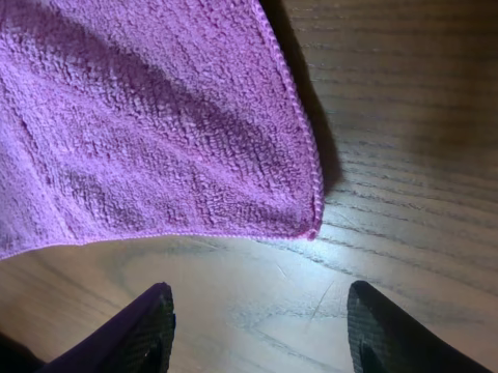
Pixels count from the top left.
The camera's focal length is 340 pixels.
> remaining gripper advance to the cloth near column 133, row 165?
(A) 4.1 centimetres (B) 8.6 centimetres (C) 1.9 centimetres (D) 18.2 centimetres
B
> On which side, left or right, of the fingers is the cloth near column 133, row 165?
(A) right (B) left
B
